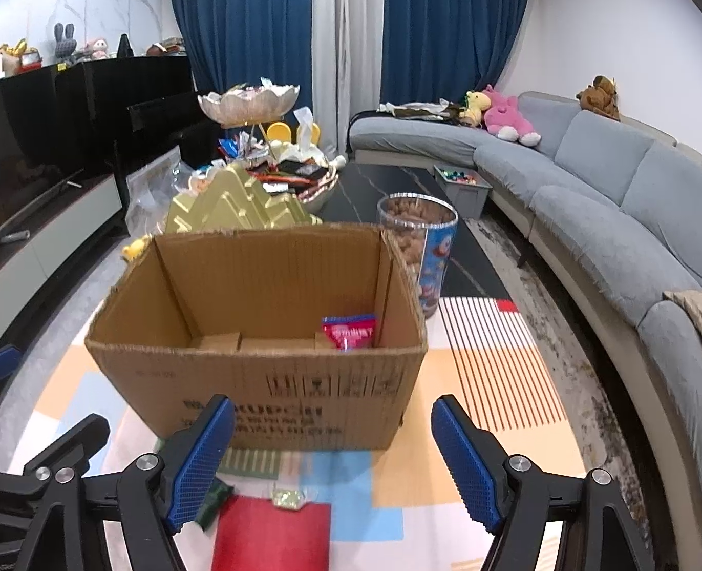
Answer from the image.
Of the point at column 474, row 130 and the point at column 440, row 212, the one in front from the camera's view is the point at column 440, row 212.
The direct distance between the point at column 446, row 51 and the point at column 165, row 409 works out to 2869 millimeters.
The estimated depth of the point at column 371, row 554 from the camera is 186 millimeters.
In camera coordinates, the point at column 209, row 155 has a depth of 2147 millimeters.
The point at column 165, row 409 is at a depth of 206 millimeters.
In camera coordinates, the point at column 148, row 215 has a depth of 461 millimeters.
The estimated distance from the point at column 440, row 212 to the point at column 371, row 554 is 386 millimeters.
From the look of it, the point at column 446, row 51 is 1990 millimeters from the camera.
